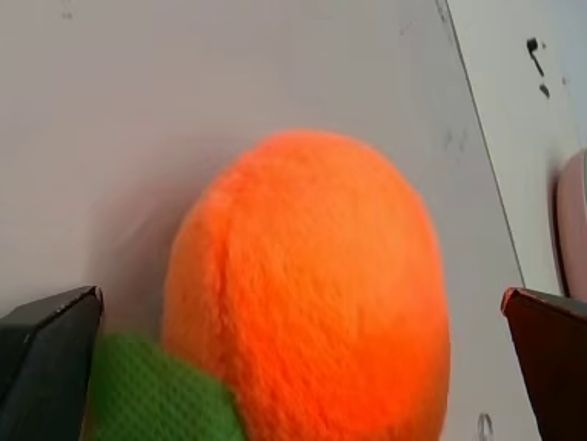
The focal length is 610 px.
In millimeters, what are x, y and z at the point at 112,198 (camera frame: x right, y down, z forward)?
(-34, -4, 113)

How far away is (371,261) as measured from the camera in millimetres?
97

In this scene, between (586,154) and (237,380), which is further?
(586,154)

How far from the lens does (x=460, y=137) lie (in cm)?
32.5

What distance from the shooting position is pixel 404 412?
0.315 feet

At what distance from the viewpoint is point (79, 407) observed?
3.33 inches

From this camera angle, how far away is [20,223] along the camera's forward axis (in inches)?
3.82

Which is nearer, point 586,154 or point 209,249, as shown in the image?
point 209,249

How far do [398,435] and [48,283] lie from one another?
63 mm

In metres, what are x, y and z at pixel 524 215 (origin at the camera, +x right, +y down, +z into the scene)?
(0.146, -0.002, 0.395)

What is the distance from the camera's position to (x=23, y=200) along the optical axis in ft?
0.323

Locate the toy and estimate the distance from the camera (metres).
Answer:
[306, 340], 0.089 metres

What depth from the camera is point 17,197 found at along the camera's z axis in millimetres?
98

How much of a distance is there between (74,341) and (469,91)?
317 millimetres

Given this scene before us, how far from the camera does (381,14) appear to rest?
0.884 feet

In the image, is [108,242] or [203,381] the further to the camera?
[108,242]

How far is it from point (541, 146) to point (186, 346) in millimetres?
437
